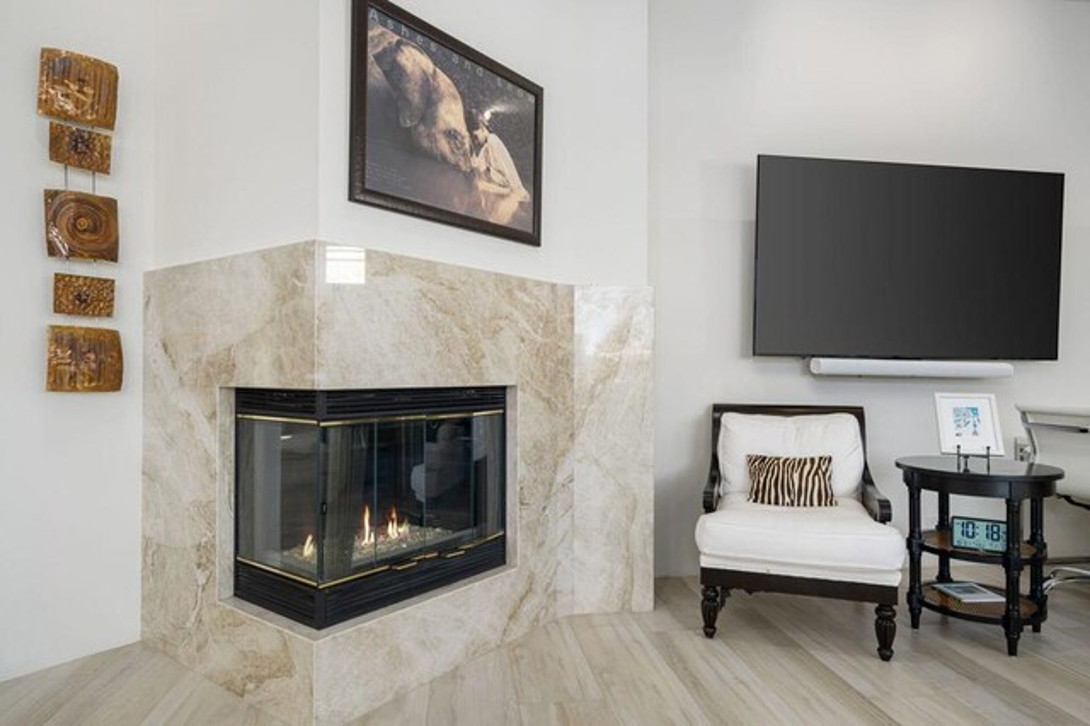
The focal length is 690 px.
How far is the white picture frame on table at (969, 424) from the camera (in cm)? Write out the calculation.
Edges: (937, 424), (1000, 424)
Actual size ≈ 27.4 cm
Size in pixels = 1000 - 937 = 63 px
Distance from the camera = focal length · actual size / size in pixels = 690 · 27.4 / 63 = 300.1 cm
